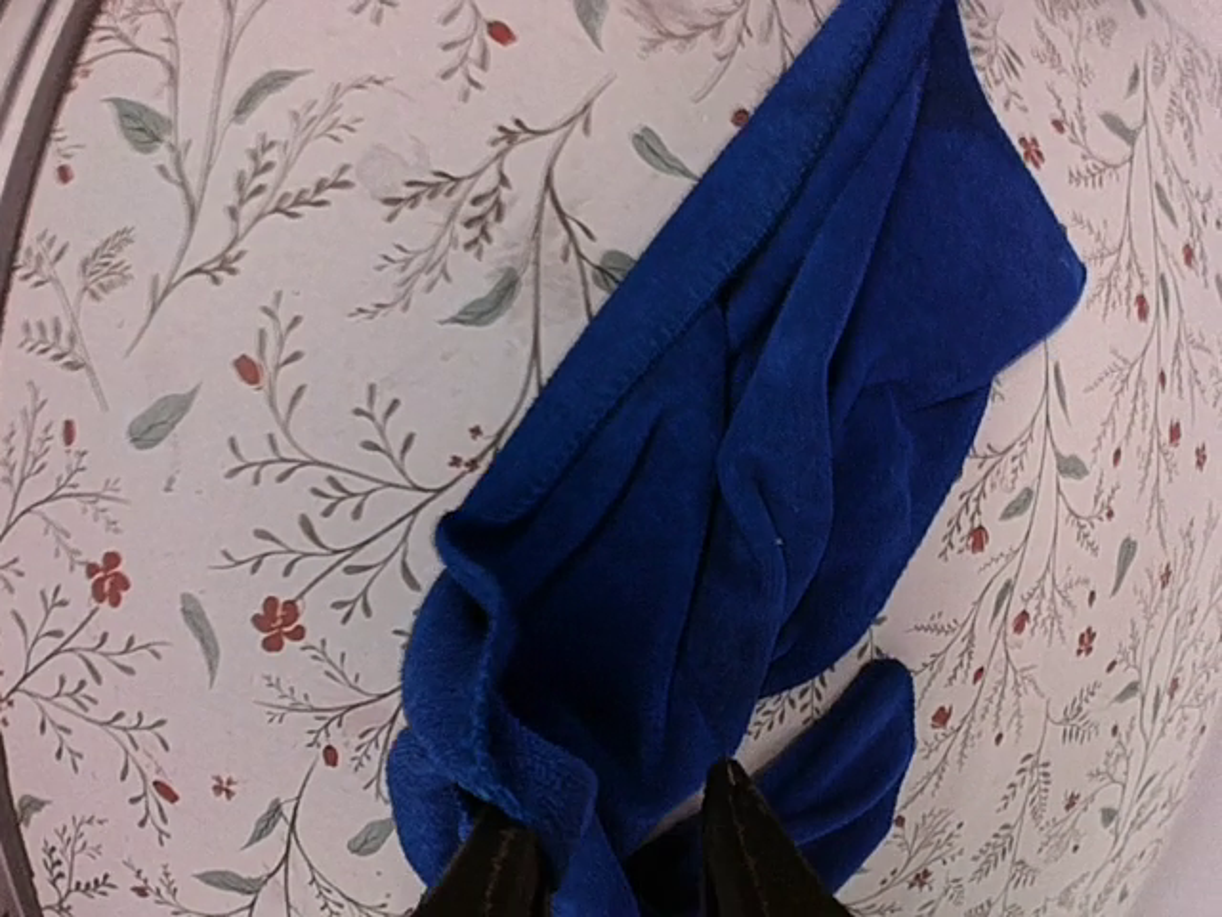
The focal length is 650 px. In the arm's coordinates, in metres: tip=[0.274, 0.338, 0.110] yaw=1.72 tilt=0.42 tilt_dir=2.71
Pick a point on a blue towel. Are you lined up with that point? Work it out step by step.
Blue towel: pixel (707, 507)
Spot straight below the gripper: (541, 601)
Error right in the picture ≈ 0.051 m
Error up in the picture ≈ 0.026 m
Picture right, in the arm's axes = (cos(yaw), sin(yaw)) = (cos(1.72), sin(1.72)) = (-0.149, 0.989)
Picture up, in the arm's axes = (-sin(yaw), cos(yaw)) = (-0.989, -0.149)
Move = error right * picture right + error up * picture up = 0.051 * (-0.149, 0.989) + 0.026 * (-0.989, -0.149) = (-0.033, 0.047) m
Target = tip + move = (0.274, 0.338) + (-0.033, 0.047) = (0.241, 0.385) m
Distance to move = sqrt((-0.033)^2 + 0.047^2) = 0.057 m
Lined up (within 0.02 m)? 0.057 >= 0.02, so no
